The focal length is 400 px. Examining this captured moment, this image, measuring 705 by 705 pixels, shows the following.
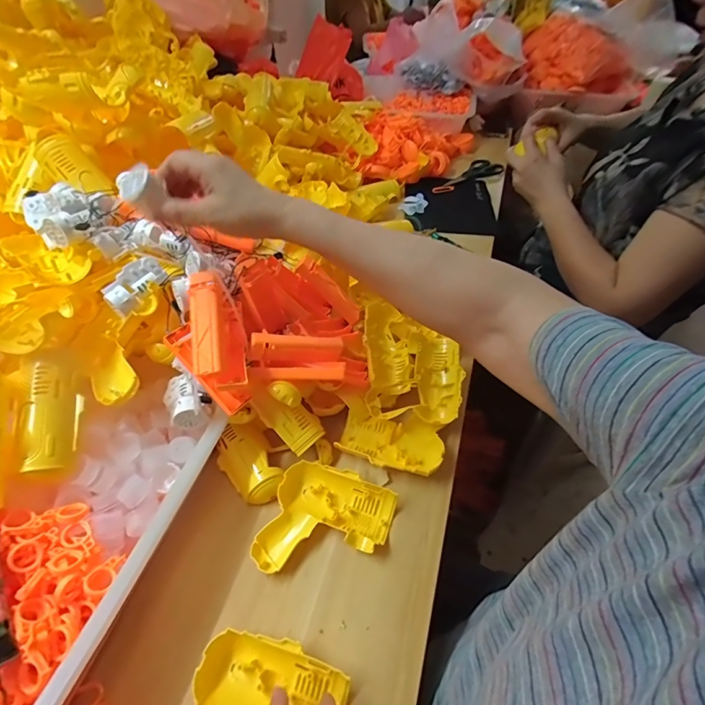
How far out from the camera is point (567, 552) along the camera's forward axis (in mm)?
274

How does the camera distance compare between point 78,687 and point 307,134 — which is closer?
point 78,687

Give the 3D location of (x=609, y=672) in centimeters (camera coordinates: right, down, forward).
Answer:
(13.6, 16.9, 21.2)

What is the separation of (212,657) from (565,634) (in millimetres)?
298

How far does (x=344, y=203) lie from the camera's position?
2.089ft

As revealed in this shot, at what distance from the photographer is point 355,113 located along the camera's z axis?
38.91 inches

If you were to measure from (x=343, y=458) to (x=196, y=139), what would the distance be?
56.1 cm

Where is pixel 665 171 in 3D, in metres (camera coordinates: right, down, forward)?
(0.462, -0.267, 0.592)

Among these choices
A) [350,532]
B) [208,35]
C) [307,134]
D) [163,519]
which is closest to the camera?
[163,519]

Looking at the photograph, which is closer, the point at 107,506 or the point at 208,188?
the point at 208,188

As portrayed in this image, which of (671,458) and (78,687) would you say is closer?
(671,458)

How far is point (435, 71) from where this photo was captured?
1.144m

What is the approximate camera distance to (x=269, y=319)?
0.469 metres

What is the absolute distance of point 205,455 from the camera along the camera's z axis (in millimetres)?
433

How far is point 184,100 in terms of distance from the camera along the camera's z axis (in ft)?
2.442

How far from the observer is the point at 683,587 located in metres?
0.191

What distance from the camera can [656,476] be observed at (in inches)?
8.66

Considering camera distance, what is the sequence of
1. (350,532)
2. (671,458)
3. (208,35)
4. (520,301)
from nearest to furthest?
(671,458) → (520,301) → (350,532) → (208,35)

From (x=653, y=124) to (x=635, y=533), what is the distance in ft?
2.607

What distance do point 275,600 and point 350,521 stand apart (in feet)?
0.358

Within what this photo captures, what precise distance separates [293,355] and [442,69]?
1102 millimetres

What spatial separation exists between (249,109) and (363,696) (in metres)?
0.987

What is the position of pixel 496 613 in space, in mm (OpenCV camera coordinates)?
(119, 215, 330)
